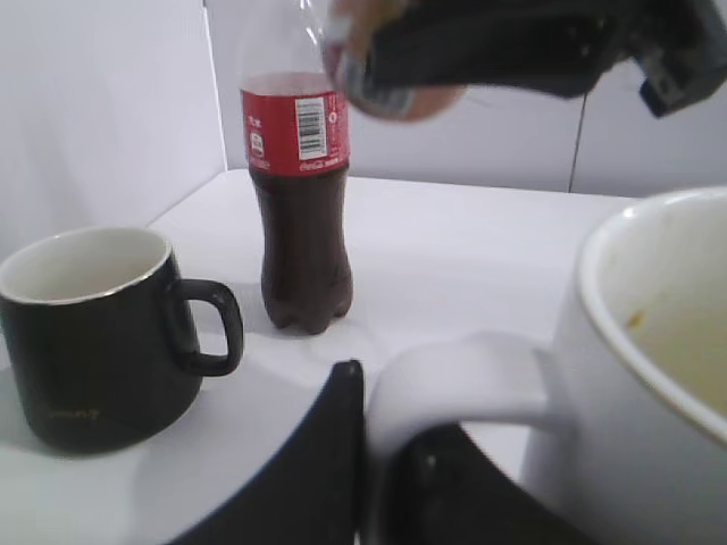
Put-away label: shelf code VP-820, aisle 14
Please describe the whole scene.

A black mug with a pale inside stands on a white surface, with a bottle of dark drink behind it. A large white mug is very close to the camera on the right, with its handle near the middle. Dark, blurry gripper parts show at the top and bottom of the view.

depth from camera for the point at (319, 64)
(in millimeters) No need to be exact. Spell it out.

three hundred one millimetres

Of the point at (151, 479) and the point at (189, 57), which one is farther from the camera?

the point at (189, 57)

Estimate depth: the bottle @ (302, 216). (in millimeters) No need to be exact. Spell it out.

three hundred twenty-nine millimetres

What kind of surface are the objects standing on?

A plain white surface

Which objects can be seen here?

Black mug, white mug, cola bottle, gripper parts

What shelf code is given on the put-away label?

The shelf code is VP-820.

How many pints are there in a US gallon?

Eight pints

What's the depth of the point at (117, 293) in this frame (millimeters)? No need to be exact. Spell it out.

two hundred fifty-four millimetres

